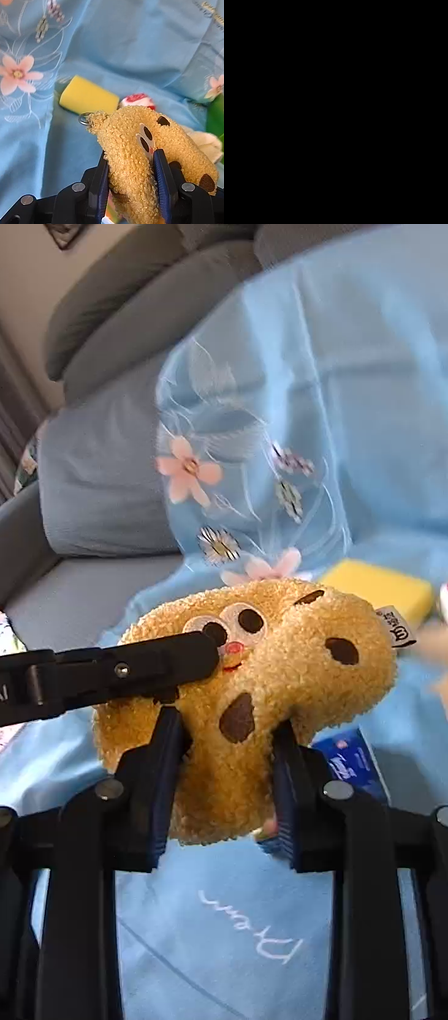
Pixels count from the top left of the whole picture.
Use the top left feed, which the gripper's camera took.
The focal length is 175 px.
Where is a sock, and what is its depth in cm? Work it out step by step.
Pixel: (138, 100)
Edges: (122, 99), (153, 101)
Span in the image = √((153 - 122)² + (101 - 99)²) = 31 px
Physical span ≈ 6.2 cm
Distance from the camera = focal length × physical span / span in the image = 175 × 6.2 / 31 = 35.0 cm
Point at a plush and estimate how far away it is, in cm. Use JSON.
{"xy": [150, 156], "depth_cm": 11.1}
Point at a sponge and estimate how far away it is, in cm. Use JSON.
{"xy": [88, 96], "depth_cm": 27.7}
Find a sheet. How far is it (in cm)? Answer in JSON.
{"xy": [135, 14], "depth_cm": 31.6}
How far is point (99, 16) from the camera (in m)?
0.303
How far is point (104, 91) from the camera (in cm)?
30.2
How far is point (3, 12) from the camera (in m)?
0.221
